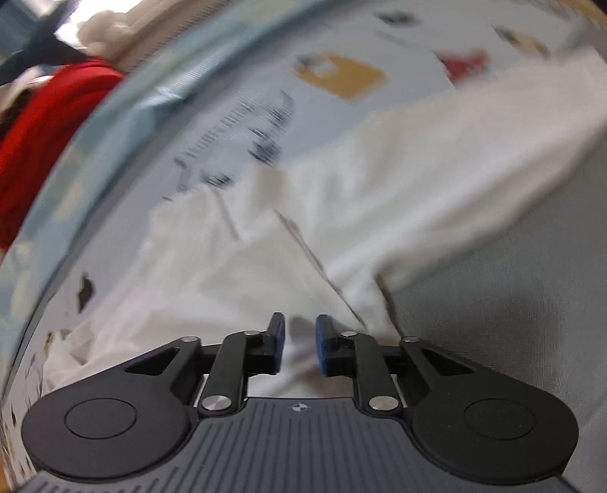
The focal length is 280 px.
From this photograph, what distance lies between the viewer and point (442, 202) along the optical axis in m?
0.181

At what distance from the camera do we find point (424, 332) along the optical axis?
0.518ft

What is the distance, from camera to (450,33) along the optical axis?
24.9 centimetres

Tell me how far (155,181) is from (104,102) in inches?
13.66

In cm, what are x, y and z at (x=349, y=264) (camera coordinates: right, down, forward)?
(2.9, 0.5, 16.8)

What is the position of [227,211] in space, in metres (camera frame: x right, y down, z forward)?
(-0.067, -0.041, 0.251)

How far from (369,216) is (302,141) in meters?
0.111

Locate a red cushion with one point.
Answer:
(41,140)

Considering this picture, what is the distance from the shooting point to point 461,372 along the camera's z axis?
69mm

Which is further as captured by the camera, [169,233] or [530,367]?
[169,233]

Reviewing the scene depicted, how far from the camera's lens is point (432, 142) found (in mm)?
204

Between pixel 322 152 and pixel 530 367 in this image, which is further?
pixel 322 152

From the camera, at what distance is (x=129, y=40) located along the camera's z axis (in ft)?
2.201

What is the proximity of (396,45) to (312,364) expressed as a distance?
367 mm

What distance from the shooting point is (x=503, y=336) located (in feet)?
0.444

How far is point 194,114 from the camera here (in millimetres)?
379

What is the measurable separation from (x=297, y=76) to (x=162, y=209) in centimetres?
23.6

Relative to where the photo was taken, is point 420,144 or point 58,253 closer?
point 420,144
